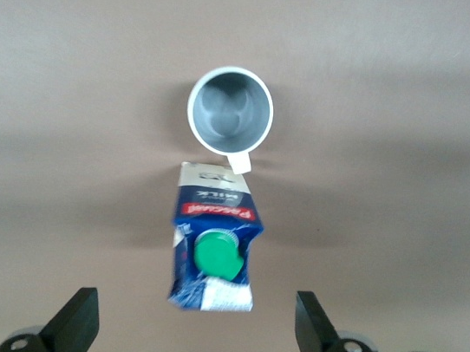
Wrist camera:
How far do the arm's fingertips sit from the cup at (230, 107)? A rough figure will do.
28 cm in a straight line.
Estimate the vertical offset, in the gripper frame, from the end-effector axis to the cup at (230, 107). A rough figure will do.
Move 13 cm up.
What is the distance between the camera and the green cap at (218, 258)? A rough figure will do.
25 cm from the camera.
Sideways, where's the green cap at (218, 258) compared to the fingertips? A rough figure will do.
Roughly 1 cm right.
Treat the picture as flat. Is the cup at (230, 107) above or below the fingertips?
The cup at (230, 107) appears above the fingertips in the picture.
